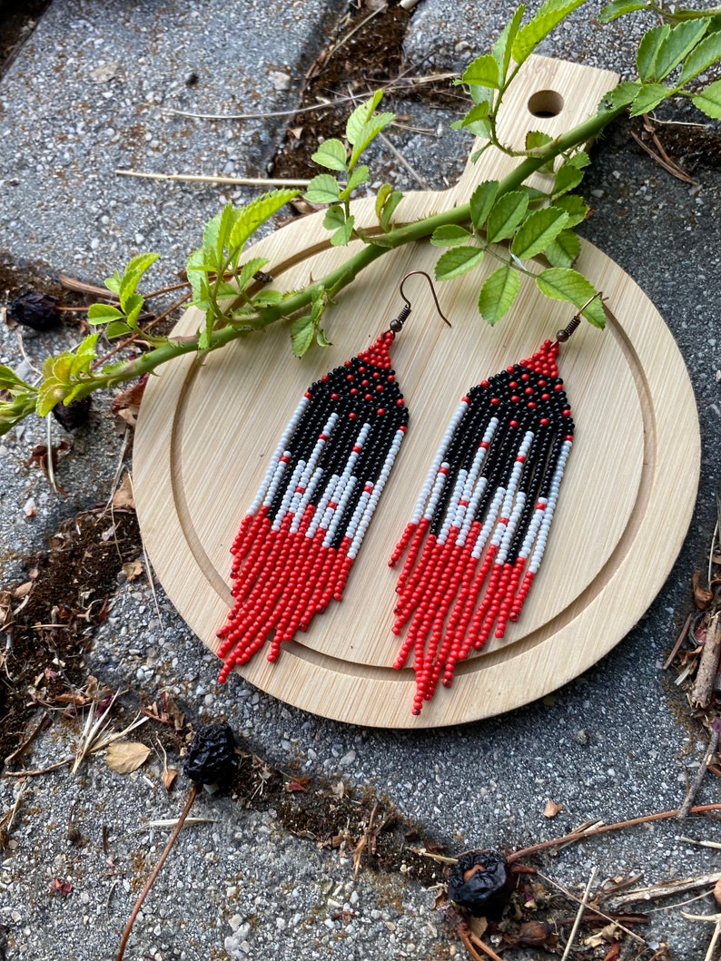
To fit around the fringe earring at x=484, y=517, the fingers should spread 0.04 metres.
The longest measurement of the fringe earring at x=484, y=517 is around 0.13 metres.
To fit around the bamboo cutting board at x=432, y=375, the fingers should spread 0.16 metres.
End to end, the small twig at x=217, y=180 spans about 0.06 metres.
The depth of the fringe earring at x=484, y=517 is 0.33 metres.
